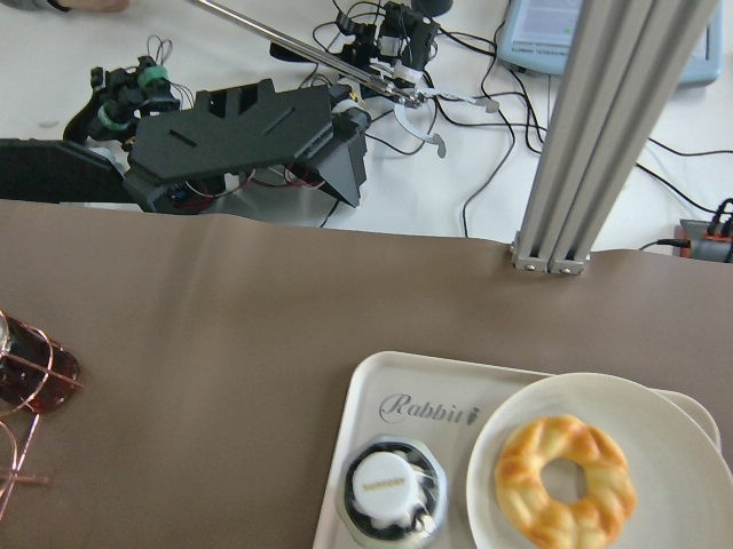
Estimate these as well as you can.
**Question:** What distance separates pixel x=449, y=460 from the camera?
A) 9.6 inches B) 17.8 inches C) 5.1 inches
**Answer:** B) 17.8 inches

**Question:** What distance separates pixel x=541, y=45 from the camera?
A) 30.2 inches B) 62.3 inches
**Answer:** A) 30.2 inches

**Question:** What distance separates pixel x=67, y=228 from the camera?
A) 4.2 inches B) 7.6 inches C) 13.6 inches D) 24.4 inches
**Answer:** D) 24.4 inches

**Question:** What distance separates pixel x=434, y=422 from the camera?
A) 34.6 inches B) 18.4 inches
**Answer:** B) 18.4 inches

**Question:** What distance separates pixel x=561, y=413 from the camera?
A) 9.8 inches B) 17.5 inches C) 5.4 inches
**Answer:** B) 17.5 inches

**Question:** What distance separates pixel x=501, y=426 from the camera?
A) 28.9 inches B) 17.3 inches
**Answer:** B) 17.3 inches

